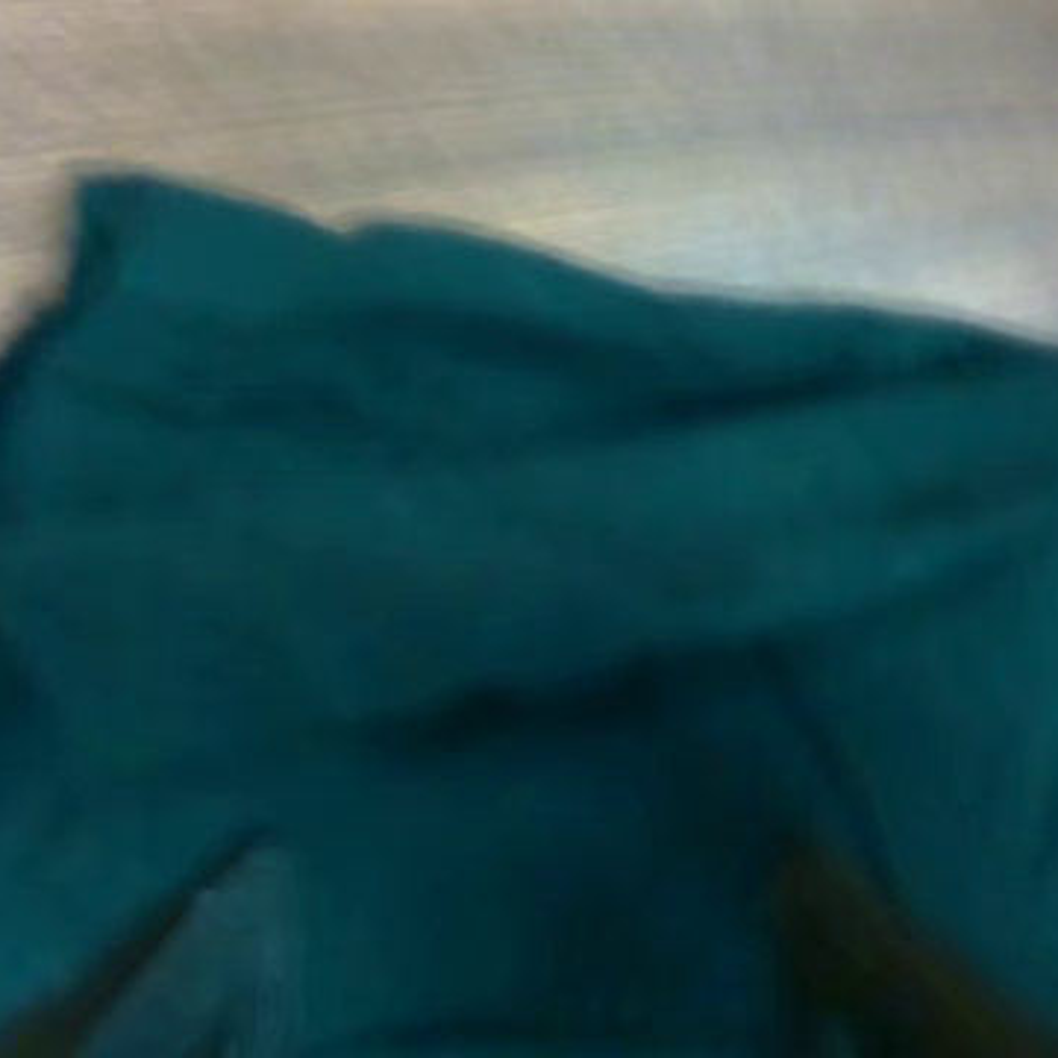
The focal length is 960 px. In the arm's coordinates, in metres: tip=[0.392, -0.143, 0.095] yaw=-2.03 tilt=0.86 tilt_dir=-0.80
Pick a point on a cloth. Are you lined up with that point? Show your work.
Cloth: at (506, 577)
Spot straight below the gripper: (334, 868)
Error right in the image ≈ 0.032 m
Error up in the image ≈ 0.062 m
Image right, in the arm's axes = (cos(yaw), sin(yaw)) = (cos(-2.03), sin(-2.03)) = (-0.443, -0.896)
Image up, in the arm's axes = (-sin(yaw), cos(yaw)) = (0.896, -0.443)
Move = error right × image right + error up × image up = 0.032 × (-0.443, -0.896) + 0.062 × (0.896, -0.443) = (0.041, -0.056) m
Goal = tip + move = (0.392, -0.143) + (0.041, -0.056) = (0.433, -0.199) m
Distance to move = √(0.041² + (-0.056)²) = 0.069 m
Lined up (within 0.02 m)? 0.069 ≥ 0.02, so no
